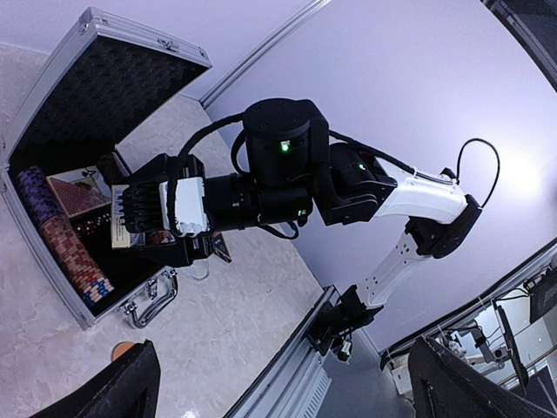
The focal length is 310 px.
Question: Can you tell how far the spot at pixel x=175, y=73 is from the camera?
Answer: approx. 34.0 centimeters

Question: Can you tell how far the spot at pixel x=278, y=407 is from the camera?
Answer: approx. 41.6 centimeters

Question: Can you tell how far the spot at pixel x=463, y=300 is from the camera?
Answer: approx. 76.3 centimeters

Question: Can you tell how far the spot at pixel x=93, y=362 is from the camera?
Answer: approx. 25.3 centimeters

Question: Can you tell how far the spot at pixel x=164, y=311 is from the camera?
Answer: approx. 37.8 centimeters

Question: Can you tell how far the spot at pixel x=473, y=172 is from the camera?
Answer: approx. 73.0 centimeters

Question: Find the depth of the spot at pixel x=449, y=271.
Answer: approx. 77.6 centimeters

